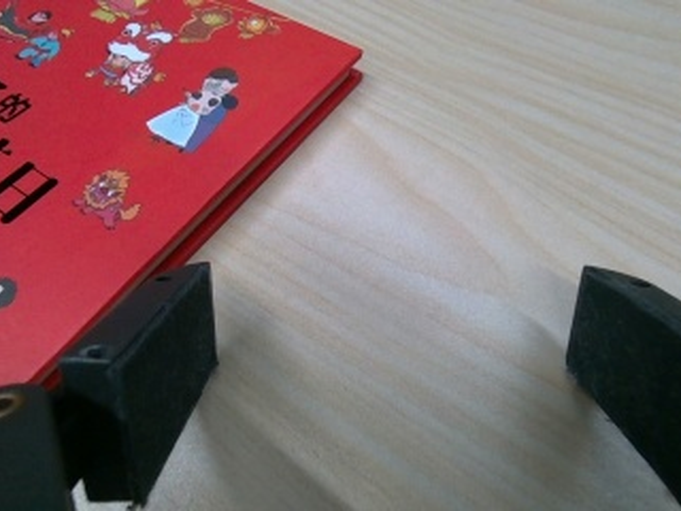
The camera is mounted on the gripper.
farther from viewpoint the spot at pixel (73,111) vs the spot at pixel (350,475): the spot at pixel (73,111)
the red picture book at (56,160) camera depth: 115 mm
the spot at pixel (637,179) depth estimate: 125 mm
the spot at pixel (52,24) depth value: 142 mm
